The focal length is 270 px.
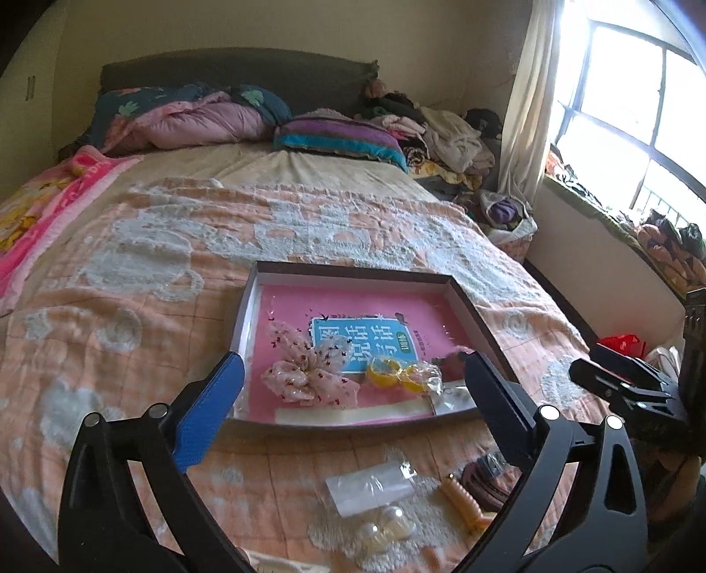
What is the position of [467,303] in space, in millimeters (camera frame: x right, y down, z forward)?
(169, 34, 373)

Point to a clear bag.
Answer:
(371,487)

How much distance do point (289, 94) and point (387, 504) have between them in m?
2.06

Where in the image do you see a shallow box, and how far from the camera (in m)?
(479, 328), 0.340 m

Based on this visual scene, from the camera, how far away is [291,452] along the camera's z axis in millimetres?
197

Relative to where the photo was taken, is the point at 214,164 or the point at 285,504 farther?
the point at 214,164

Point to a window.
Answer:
(627, 119)

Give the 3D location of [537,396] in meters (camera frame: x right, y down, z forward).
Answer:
(0.260, 0.162, 0.290)

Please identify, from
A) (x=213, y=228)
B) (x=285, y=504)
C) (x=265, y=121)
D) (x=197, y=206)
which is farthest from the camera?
(x=265, y=121)

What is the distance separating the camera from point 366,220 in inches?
24.17

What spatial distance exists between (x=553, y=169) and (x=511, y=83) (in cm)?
73.2

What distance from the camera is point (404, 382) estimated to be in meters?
0.26

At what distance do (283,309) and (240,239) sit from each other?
184mm

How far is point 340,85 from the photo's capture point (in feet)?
5.23

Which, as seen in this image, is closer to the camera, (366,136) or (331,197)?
(331,197)

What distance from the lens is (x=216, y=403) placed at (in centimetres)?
7.9

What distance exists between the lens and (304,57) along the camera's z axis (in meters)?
1.44

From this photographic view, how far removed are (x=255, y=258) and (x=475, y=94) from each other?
2349mm

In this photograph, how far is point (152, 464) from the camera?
0.134 feet

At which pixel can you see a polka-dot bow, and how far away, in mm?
(309, 373), 243 mm

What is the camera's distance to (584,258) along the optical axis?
4.007 ft
